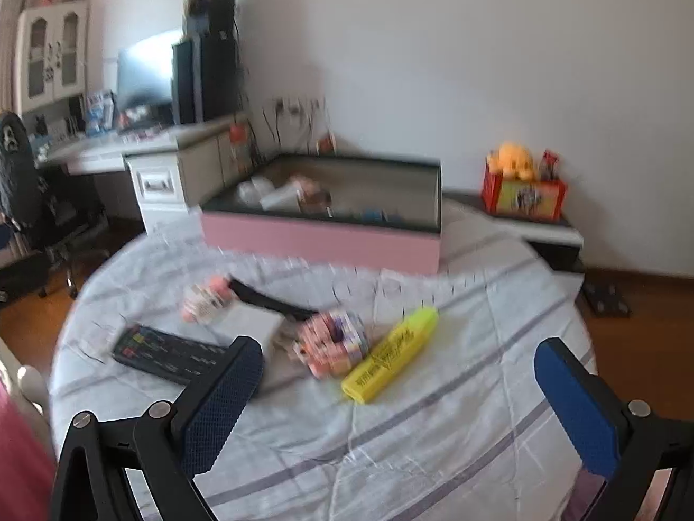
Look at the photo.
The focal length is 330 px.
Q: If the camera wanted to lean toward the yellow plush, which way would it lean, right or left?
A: right
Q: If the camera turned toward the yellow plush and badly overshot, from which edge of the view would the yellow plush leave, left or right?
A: left
